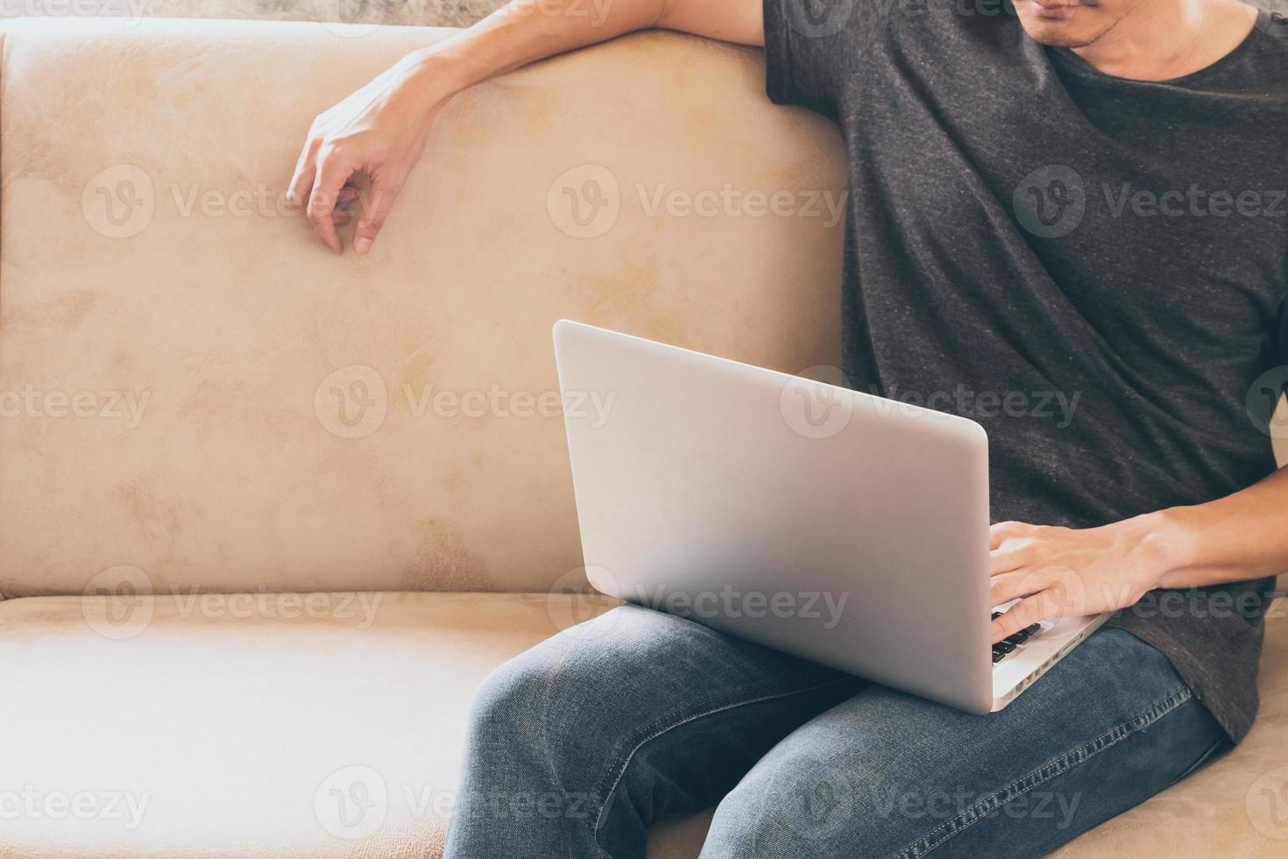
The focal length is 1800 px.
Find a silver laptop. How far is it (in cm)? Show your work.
Location: (794, 516)
Edge pixels: (562, 389), (1068, 652)
Apparent size = sqrt((1068 - 562)**2 + (652 - 389)**2) = 570 px
Physical size ~ 41.0 cm
Distance = focal length * physical size / apparent size = 1800 * 41.0 / 570 = 129.5 cm
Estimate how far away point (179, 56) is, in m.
1.776
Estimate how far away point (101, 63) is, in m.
1.775
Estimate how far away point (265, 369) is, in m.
1.759
